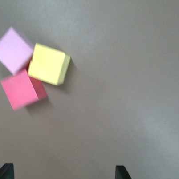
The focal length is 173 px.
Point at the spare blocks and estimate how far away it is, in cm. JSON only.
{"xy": [33, 69], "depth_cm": 32.4}
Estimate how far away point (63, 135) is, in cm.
41.2
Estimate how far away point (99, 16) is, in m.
0.351
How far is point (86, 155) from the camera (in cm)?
41.6
